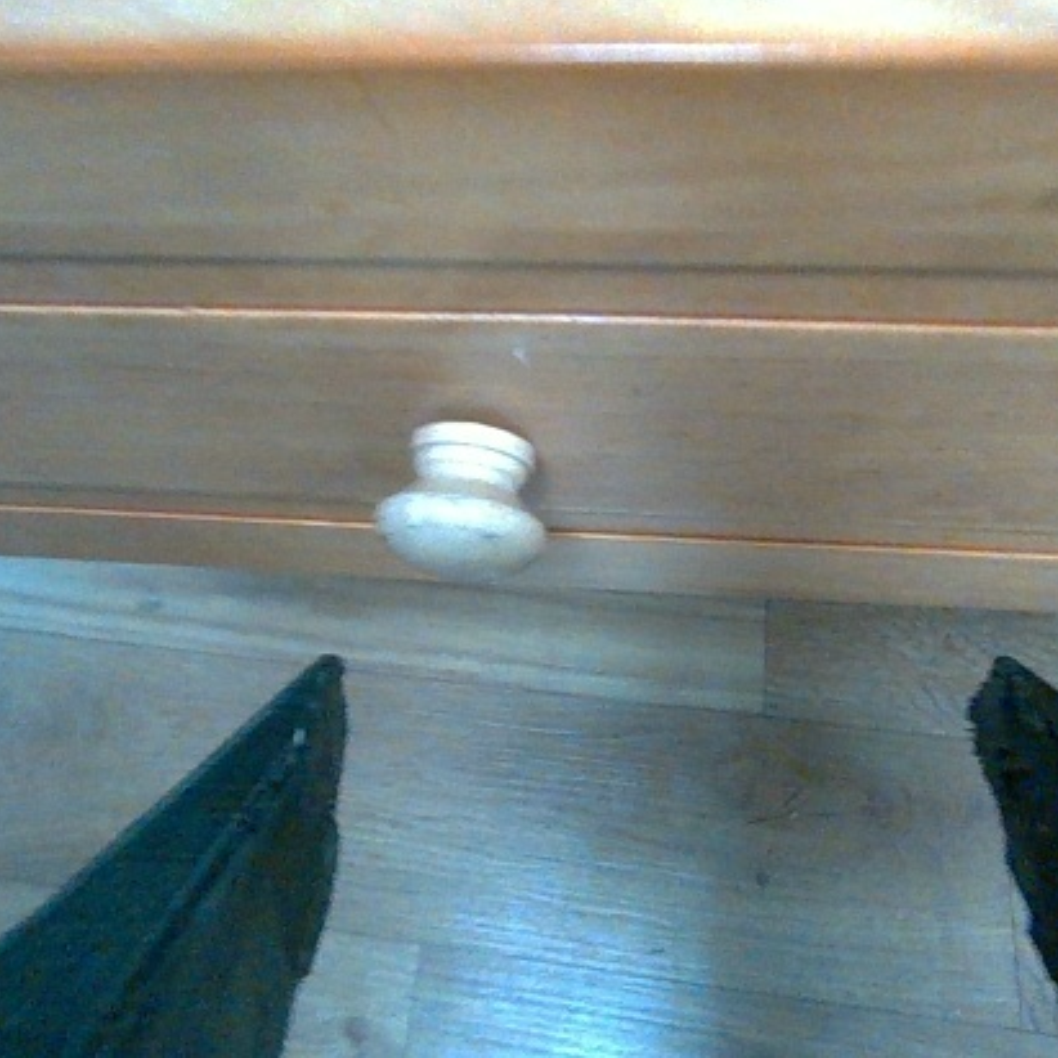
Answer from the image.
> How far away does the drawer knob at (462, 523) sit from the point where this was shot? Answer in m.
0.144 meters.
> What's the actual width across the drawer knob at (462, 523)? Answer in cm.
2.0 centimeters.
